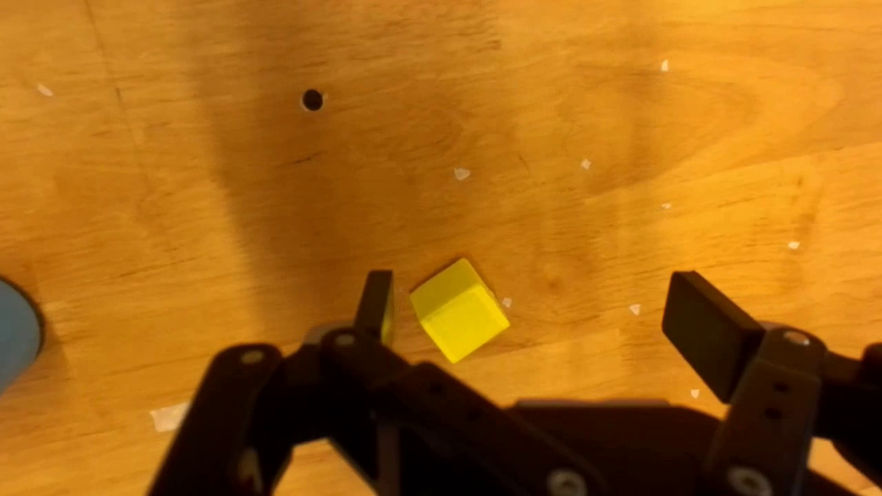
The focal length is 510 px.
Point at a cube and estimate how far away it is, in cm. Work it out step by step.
Position in the image: (461, 314)
Endpoints: (433, 275), (482, 345)
Span in pixels = sqrt((482 - 433)**2 + (345 - 275)**2) = 85 px
Real span ~ 4.1 cm
Depth = focal length * real span / span in pixels = 510 * 4.1 / 85 = 24.6 cm
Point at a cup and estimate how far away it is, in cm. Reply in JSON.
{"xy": [14, 334], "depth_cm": 22.4}
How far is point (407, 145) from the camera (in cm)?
23.9
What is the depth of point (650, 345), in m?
0.281
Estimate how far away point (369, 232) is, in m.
0.247
